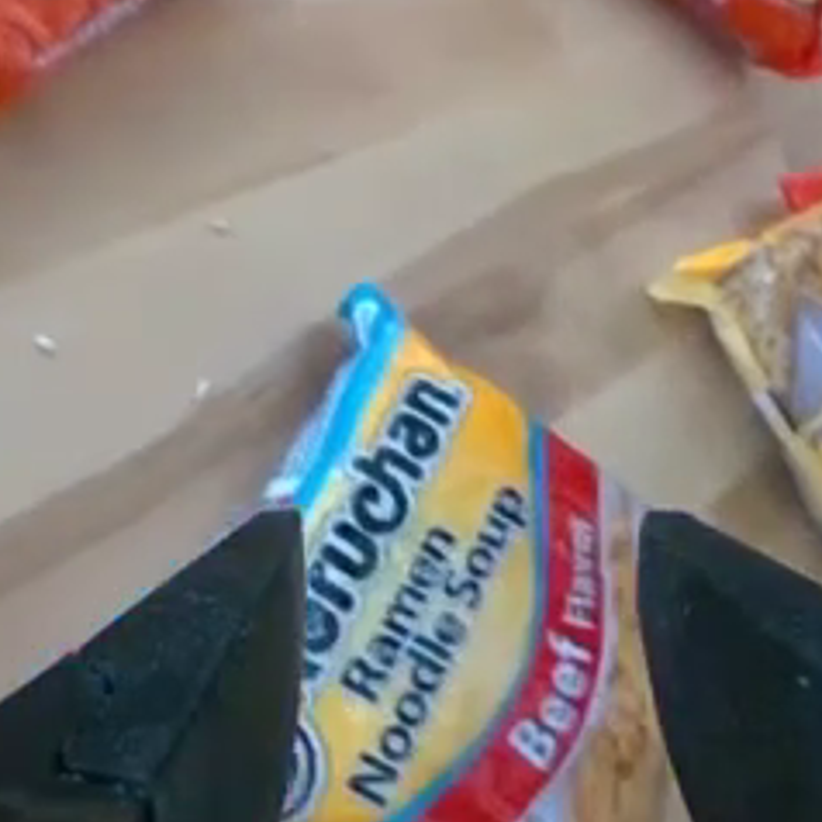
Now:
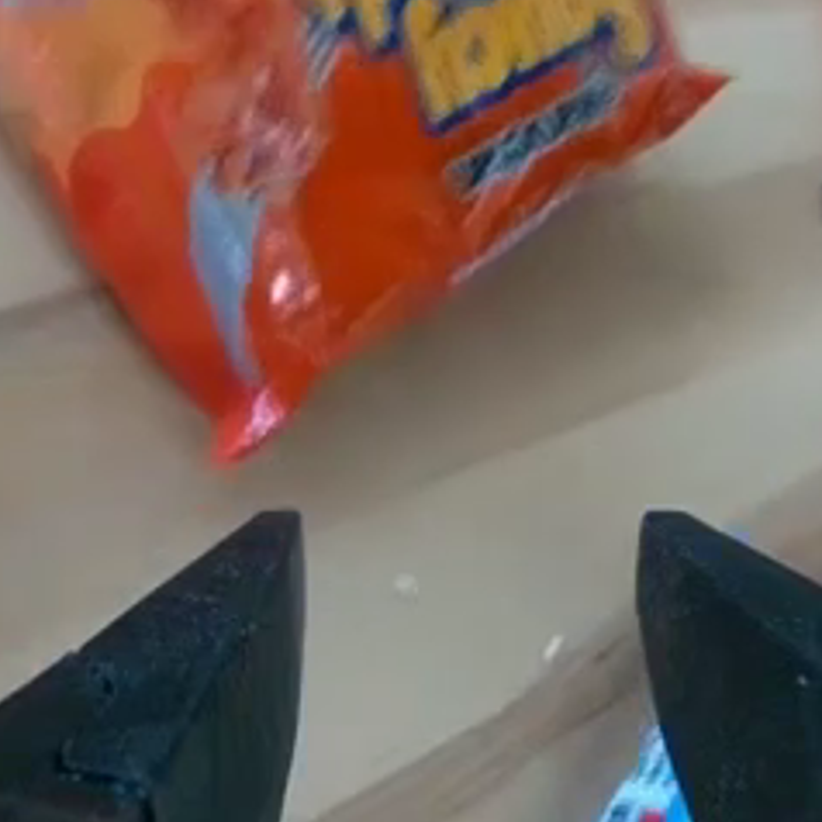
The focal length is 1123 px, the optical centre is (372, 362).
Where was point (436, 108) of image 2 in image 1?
out of view
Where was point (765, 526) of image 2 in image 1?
[418, 278]
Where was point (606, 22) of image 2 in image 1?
out of view
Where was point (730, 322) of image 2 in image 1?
[370, 108]
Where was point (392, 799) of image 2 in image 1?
[51, 519]
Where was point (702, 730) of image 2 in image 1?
on the gripper
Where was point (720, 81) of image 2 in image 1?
out of view
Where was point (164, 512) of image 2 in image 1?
out of view
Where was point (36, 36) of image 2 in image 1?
out of view
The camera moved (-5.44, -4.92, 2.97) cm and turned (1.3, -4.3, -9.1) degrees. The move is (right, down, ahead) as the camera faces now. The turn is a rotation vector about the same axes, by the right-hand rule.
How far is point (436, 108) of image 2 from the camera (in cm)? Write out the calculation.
In image 1: out of view, so can't triangulate
Estimated depth: about 19.9 cm
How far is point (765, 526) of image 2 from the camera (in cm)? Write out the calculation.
In image 1: (418, 278)
Lens distortion: small
With the camera's turn undone = (418, 278) rotated by (-1.3, 4.3, 9.1) degrees = (513, 318)
Parallax in x = 513 - 765 = -252 px
Pixels from centre = 513 - 372 = 141 px
Depth = (focal length * move right - pixels from centre * move ahead) / parallax = (1123 * (-5.44) - 141 * 2.97) / (-252) = (-6109.12 - 418.77) / (-252) = -6527.89 / (-252) = 25.9 cm
